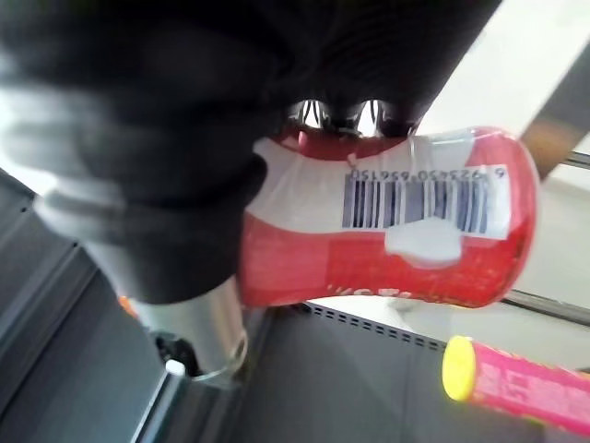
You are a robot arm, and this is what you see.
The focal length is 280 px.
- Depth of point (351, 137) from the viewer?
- 0.095 metres.
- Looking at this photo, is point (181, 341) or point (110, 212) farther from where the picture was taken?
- Point (181, 341).
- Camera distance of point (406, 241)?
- 0.084 metres.
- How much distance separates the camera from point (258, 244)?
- 0.081 metres.
